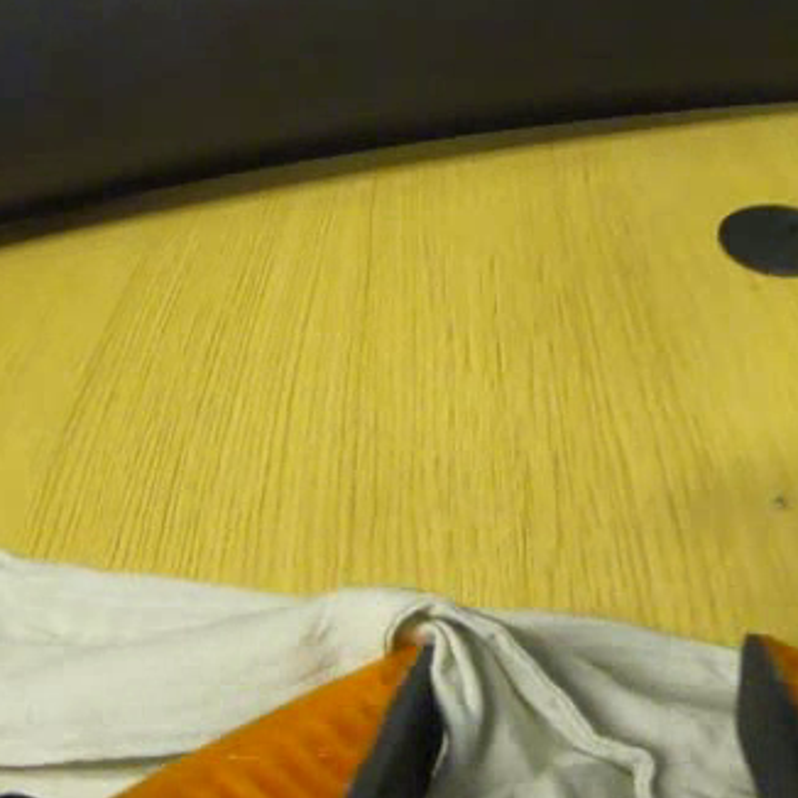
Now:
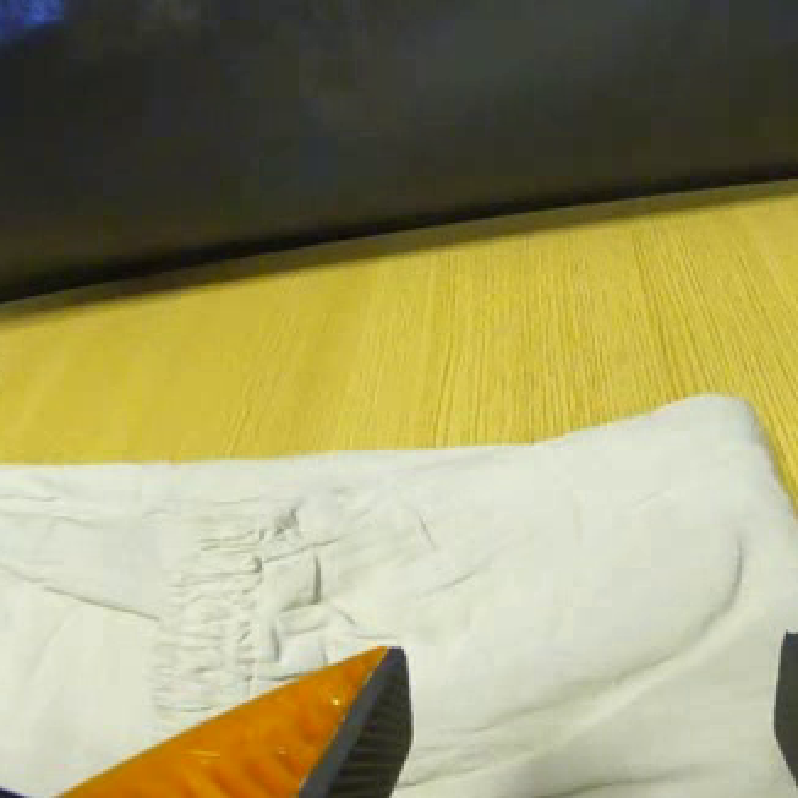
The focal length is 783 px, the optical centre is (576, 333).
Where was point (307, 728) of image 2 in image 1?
on the gripper
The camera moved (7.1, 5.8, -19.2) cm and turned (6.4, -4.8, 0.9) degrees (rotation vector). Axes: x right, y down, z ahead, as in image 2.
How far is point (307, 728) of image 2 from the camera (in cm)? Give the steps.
Same point in image 1: it moves with the camera, so can't triangulate
Depth by eye ≈ 11.3 cm
